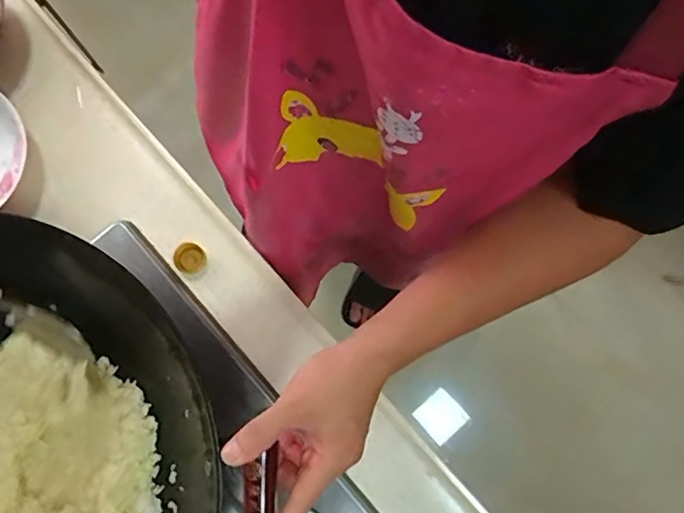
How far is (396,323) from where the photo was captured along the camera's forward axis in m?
0.429

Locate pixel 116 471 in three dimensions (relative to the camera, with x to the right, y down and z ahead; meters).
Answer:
(-0.205, 0.195, 0.506)

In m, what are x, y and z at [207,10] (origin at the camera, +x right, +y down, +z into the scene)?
(-0.092, -0.168, 0.382)

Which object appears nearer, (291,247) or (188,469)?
(188,469)

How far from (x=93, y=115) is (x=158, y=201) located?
14.4 cm

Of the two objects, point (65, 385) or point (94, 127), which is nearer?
point (65, 385)

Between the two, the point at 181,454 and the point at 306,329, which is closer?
the point at 181,454

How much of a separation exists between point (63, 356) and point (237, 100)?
0.282 metres

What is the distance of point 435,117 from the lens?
298mm

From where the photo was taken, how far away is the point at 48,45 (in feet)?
2.375

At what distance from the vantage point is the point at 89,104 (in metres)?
0.705

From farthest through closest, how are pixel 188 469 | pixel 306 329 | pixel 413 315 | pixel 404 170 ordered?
pixel 306 329 → pixel 188 469 → pixel 413 315 → pixel 404 170

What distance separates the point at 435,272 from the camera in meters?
0.441

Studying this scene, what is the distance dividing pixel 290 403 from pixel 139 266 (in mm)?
333

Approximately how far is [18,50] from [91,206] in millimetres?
223

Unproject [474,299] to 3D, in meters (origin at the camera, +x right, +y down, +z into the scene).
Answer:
(0.106, 0.034, 0.443)

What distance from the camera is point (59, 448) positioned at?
0.533 metres

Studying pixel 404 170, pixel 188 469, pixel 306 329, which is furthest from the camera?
pixel 306 329

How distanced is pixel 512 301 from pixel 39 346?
0.417 m

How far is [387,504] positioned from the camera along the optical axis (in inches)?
35.54

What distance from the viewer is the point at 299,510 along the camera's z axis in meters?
0.410

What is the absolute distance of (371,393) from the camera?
1.386 feet

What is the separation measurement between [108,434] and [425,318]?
31.2 centimetres
